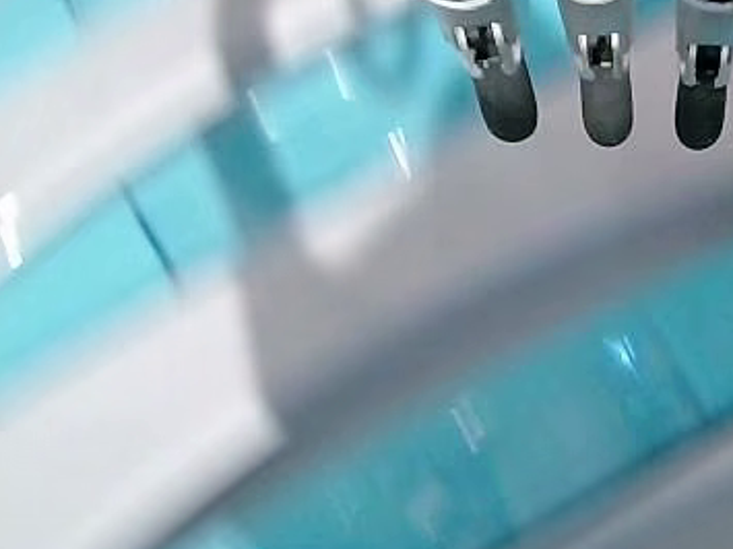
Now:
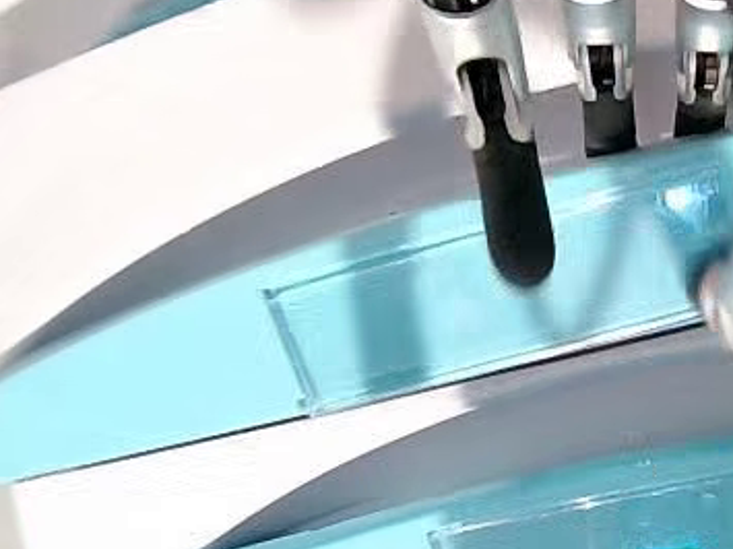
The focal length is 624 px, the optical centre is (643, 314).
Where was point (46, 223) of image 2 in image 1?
out of view
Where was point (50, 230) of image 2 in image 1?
out of view
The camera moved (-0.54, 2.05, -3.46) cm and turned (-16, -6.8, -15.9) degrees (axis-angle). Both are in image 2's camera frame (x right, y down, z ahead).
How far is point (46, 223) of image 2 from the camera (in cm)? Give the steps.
Match in image 1: out of view, so can't triangulate
Depth ≈ 20.0 cm
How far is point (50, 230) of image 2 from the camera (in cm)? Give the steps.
Match in image 1: out of view, so can't triangulate
Depth ≈ 20.0 cm
